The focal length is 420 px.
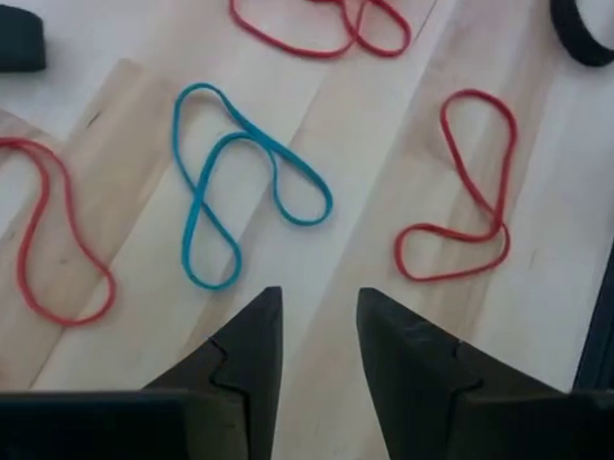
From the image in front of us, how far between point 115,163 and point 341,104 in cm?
11.3

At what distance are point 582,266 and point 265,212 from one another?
0.178 metres

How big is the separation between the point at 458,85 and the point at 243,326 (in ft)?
0.676

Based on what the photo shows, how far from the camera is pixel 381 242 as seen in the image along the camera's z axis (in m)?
0.208

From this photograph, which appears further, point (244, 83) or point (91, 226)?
point (244, 83)

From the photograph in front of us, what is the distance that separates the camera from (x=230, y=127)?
0.645 feet

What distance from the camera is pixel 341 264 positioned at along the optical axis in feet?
0.657

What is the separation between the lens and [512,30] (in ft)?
0.823

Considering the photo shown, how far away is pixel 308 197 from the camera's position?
0.660 feet

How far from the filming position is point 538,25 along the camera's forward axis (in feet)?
0.842

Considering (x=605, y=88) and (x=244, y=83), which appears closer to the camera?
(x=244, y=83)

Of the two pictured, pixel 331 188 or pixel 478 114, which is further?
pixel 478 114

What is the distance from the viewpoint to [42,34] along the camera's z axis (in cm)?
17.0

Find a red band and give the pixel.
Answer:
(472, 190)

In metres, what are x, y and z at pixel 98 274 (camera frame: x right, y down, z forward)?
(-0.088, 0.019, 0.172)

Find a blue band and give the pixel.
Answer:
(199, 194)

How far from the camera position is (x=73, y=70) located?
0.595ft

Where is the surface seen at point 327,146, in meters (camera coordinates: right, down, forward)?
(0.010, -0.041, 0.208)

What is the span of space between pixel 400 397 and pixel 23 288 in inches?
6.12
